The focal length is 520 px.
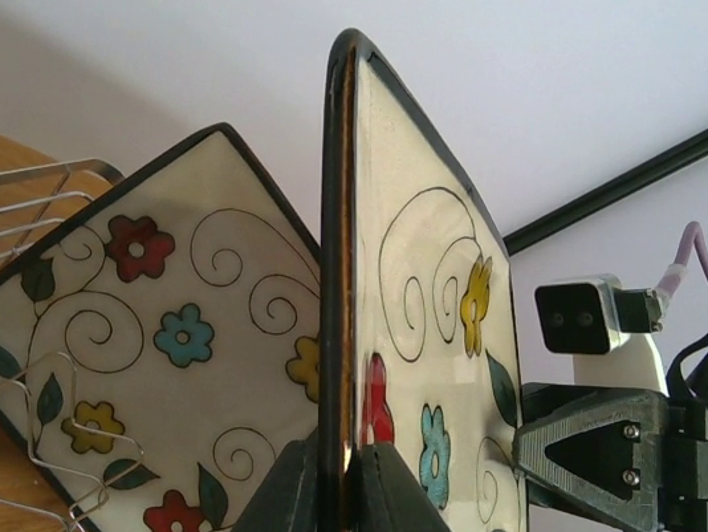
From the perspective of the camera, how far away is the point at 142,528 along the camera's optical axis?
0.31 meters

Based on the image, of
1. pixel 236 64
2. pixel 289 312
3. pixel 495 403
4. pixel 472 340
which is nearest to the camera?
pixel 472 340

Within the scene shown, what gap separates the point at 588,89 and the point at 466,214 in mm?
532

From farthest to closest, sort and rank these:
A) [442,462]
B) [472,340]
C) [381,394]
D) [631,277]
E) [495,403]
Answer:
[631,277], [495,403], [472,340], [442,462], [381,394]

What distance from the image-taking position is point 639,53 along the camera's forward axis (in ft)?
1.98

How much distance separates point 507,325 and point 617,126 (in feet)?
1.92

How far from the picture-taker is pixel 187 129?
48.9cm

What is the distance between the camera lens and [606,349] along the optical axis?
287 millimetres

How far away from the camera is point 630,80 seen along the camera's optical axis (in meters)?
0.64

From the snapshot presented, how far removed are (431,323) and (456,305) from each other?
2.8 cm

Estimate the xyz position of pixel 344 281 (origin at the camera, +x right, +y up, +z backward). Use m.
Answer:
(-0.002, -0.003, -0.089)

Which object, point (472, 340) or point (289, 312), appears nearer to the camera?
point (472, 340)

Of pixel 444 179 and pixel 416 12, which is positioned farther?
pixel 416 12

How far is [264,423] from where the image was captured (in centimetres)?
31.1

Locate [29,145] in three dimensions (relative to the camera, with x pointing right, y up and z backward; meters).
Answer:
(-0.289, 0.108, -0.451)

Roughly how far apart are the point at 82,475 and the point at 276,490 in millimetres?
295

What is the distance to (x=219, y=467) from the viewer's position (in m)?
0.31

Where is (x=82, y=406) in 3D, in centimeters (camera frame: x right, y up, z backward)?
(-16.4, -8.5, -30.2)

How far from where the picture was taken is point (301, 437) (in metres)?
0.31

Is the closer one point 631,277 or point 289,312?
point 289,312

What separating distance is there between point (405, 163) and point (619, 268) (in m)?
0.85

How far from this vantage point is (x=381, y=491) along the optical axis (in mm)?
70

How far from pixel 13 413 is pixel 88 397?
44mm
